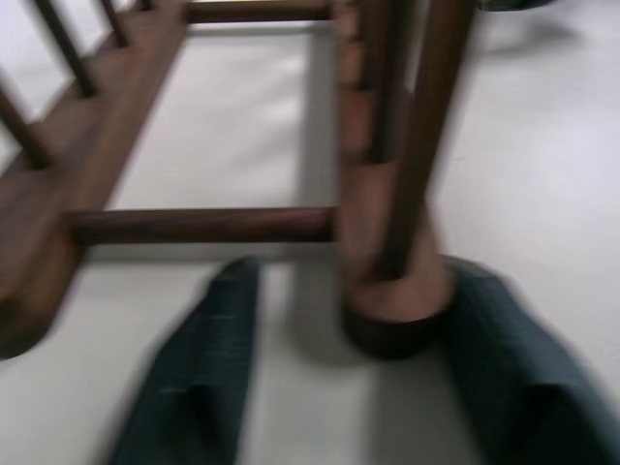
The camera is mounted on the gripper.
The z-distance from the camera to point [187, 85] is 16.4 cm.
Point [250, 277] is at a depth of 9.2 cm.
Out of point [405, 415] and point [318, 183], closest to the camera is point [405, 415].
